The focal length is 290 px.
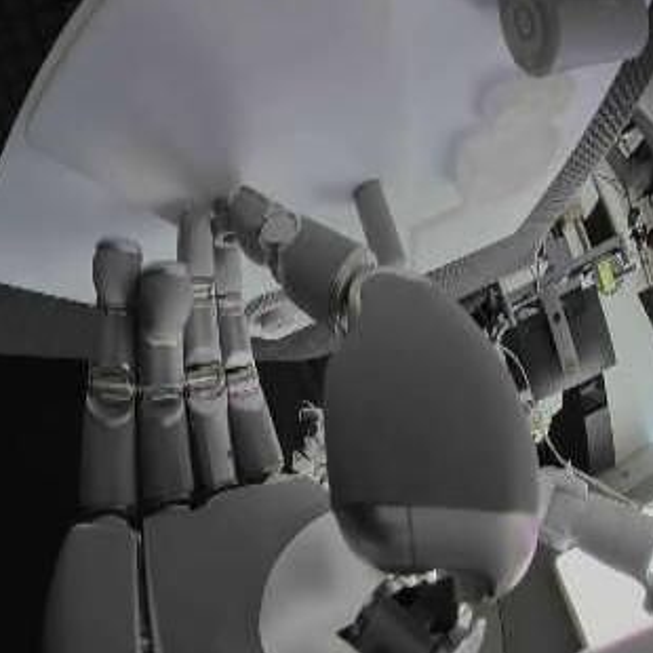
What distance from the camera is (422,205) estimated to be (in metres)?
0.198

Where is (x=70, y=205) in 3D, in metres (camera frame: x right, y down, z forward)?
(-0.108, -0.042, 0.085)

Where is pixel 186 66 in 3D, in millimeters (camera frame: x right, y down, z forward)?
(-35, -56, 57)

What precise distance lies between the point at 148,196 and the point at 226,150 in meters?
0.036

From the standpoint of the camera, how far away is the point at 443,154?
0.149 meters

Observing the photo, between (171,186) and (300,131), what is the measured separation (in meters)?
0.052

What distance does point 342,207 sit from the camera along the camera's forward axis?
0.151 metres

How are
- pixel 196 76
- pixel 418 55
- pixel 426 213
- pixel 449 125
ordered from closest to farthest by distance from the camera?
pixel 196 76 → pixel 418 55 → pixel 449 125 → pixel 426 213

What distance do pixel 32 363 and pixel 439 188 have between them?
43.1 cm

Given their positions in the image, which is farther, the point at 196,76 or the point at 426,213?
the point at 426,213

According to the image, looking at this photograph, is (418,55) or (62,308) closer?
(418,55)

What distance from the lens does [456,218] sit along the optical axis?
0.232m

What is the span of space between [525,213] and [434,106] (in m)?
0.259

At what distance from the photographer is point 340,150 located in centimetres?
11.1

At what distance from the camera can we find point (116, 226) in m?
0.110

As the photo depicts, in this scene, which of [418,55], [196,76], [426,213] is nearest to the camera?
[196,76]

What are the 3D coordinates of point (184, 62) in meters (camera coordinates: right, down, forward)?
(-0.035, -0.056, 0.055)

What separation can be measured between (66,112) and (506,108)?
190 millimetres

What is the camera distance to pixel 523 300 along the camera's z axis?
4.356 ft

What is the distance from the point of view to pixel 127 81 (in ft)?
0.167

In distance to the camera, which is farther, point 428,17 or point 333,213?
point 333,213

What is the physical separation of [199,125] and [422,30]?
8.1 cm

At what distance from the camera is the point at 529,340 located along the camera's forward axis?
4.148ft
